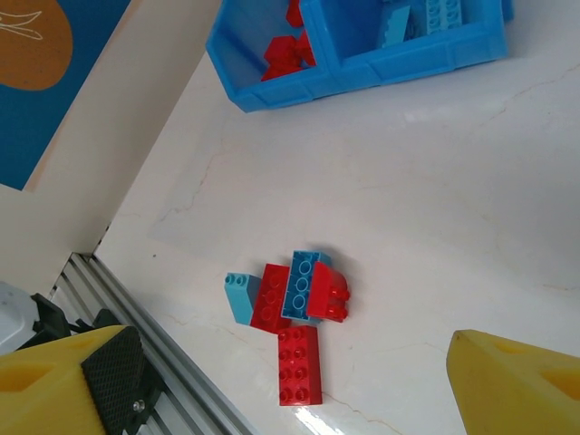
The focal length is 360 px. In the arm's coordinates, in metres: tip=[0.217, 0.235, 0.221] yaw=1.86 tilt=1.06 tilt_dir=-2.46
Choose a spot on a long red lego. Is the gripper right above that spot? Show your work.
Long red lego: pixel (300, 365)
Spot straight below the gripper: (461, 377)
Gap right in the image: about -0.124 m
Gap up in the image: about 0.012 m
Image right, in the arm's axes = (cos(yaw), sin(yaw)) = (cos(1.86), sin(1.86)) = (-0.285, 0.958)
Image up, in the arm's axes = (-sin(yaw), cos(yaw)) = (-0.958, -0.285)
Move = gap right * image right + gap up * image up = -0.124 * (-0.285, 0.958) + 0.012 * (-0.958, -0.285) = (0.024, -0.122) m
Goal = tip + move = (0.217, 0.235) + (0.024, -0.122) = (0.241, 0.113) m
Distance to move = sqrt(0.024^2 + (-0.122)^2) = 0.124 m
Lined up (within 0.02 m)? 0.124 >= 0.02, so no
